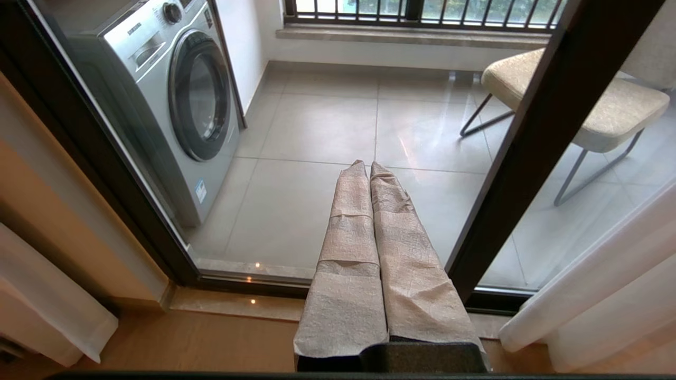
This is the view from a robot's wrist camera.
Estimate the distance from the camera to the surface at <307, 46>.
About 79.7 inches
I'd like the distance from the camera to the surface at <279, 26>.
About 77.2 inches
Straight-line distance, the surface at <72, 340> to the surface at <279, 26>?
About 69.2 inches
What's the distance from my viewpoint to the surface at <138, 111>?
About 39.3 inches
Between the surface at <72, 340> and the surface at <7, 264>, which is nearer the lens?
The surface at <7, 264>
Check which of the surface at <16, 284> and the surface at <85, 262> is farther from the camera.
The surface at <85, 262>
